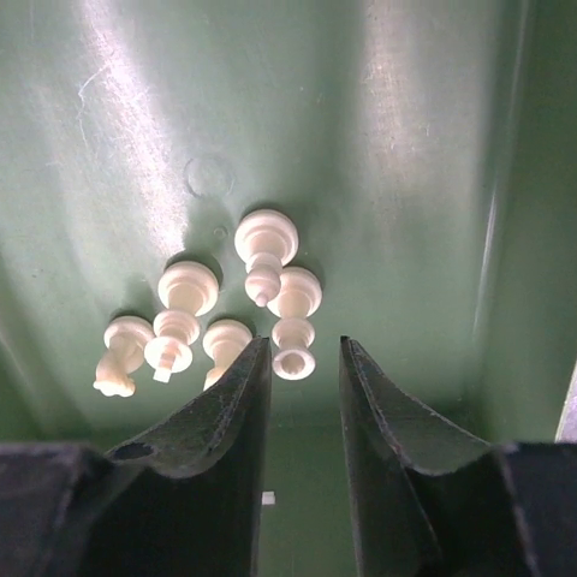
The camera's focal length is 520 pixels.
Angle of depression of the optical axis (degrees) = 55
